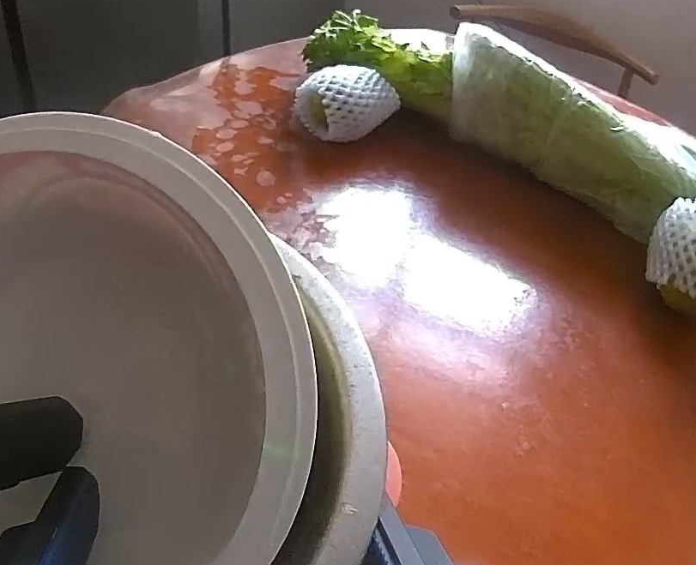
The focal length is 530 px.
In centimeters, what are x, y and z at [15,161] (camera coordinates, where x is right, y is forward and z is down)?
(-6.4, 8.8, -2.6)

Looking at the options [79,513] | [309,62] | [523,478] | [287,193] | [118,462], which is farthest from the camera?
[309,62]

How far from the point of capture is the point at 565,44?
41.93 inches

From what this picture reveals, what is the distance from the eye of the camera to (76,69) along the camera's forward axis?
2.879 ft

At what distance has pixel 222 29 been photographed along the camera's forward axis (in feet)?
2.643

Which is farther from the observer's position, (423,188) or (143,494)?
(423,188)

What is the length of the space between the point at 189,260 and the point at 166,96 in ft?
1.099

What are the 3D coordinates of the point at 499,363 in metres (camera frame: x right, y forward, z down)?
(0.070, 0.233, 0.035)

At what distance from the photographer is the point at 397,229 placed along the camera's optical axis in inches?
11.54

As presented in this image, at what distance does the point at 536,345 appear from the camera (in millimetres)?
245

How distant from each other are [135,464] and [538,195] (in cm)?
31.8

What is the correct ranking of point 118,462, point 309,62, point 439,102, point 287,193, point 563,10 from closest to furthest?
point 118,462 < point 287,193 < point 439,102 < point 309,62 < point 563,10

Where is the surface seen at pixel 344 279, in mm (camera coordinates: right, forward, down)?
(-2, 257, -2)

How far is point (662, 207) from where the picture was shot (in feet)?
0.960

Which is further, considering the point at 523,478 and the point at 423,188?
the point at 423,188

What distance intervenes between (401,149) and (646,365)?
21.2cm

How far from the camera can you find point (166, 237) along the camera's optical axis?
0.109 meters

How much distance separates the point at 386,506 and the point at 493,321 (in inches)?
6.59

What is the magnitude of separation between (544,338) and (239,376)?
0.184 m

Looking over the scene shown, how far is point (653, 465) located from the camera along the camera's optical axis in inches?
8.02

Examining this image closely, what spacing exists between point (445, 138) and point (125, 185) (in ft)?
1.070

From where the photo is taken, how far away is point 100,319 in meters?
0.115

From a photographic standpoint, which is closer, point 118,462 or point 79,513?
point 79,513
